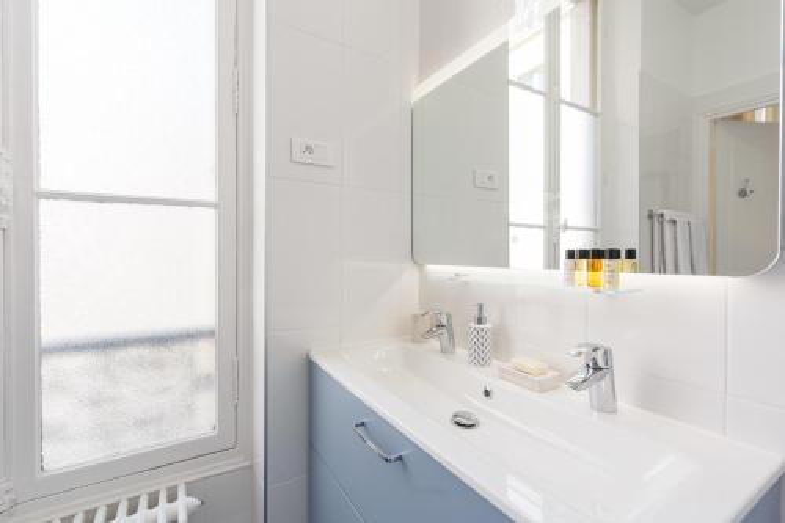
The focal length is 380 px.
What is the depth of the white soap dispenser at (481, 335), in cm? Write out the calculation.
Edges: (480, 302), (479, 367)
True span ≈ 17.5 cm
Apparent span = √((480 − 479)² + (367 − 302)²) = 65 px
Distance = focal length × true span ÷ apparent span = 380 × 17.5 ÷ 65 = 102.3 cm
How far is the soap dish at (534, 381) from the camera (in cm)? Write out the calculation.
Edges: (499, 374), (563, 383)
True span ≈ 14.5 cm
Apparent span = √((563 − 499)² + (383 − 374)²) = 65 px
Distance = focal length × true span ÷ apparent span = 380 × 14.5 ÷ 65 = 84.8 cm
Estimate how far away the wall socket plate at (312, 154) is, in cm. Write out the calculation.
Edges: (290, 150), (333, 155)
True span ≈ 12.9 cm
Apparent span = √((333 − 290)² + (155 − 150)²) = 43 px
Distance = focal length × true span ÷ apparent span = 380 × 12.9 ÷ 43 = 114.0 cm
